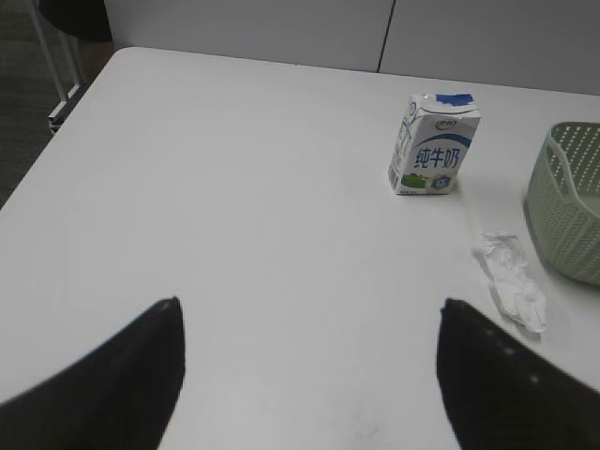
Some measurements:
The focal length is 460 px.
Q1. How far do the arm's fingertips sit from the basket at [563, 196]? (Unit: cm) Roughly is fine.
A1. 38 centimetres

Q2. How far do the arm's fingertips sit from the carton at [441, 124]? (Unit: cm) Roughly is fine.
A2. 38 centimetres

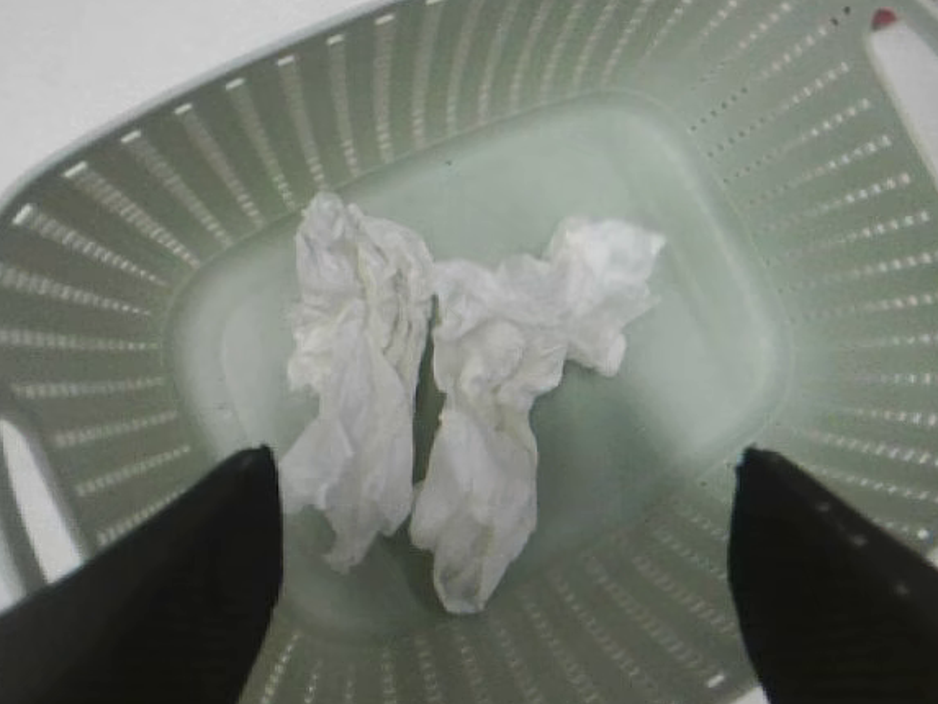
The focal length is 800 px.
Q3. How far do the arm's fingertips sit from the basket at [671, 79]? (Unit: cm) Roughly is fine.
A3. 20 centimetres

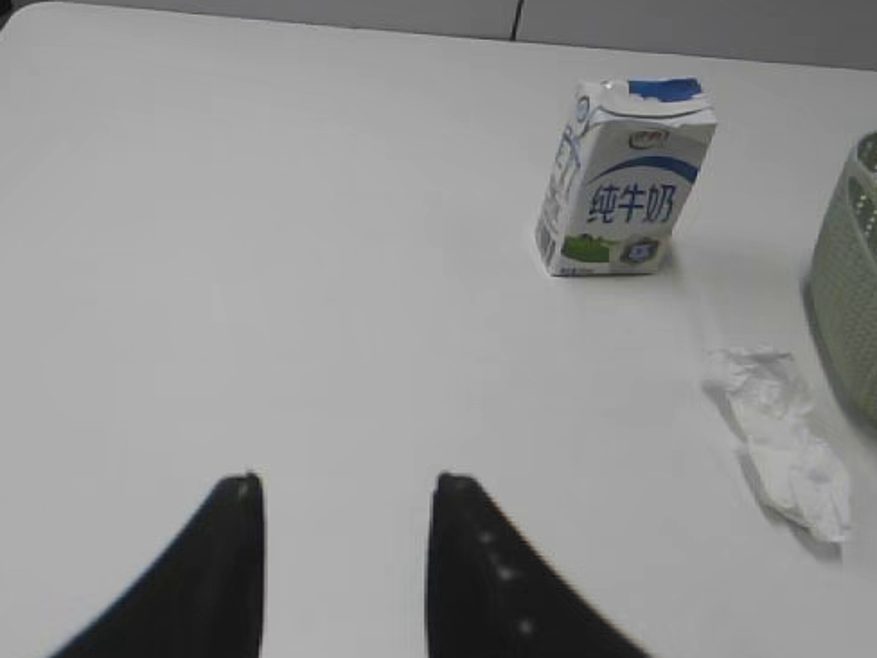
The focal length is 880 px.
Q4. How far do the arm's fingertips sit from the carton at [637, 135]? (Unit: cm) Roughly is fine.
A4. 38 centimetres

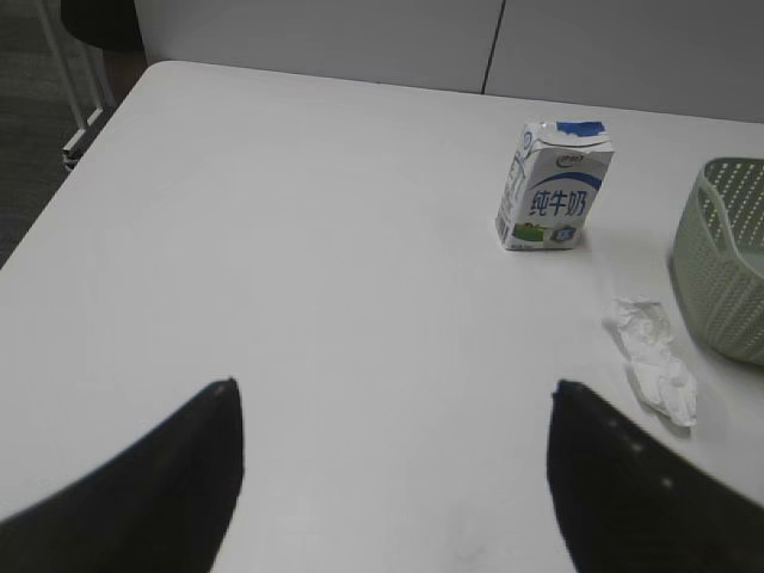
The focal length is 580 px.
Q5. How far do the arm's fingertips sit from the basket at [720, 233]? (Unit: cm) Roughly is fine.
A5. 41 centimetres

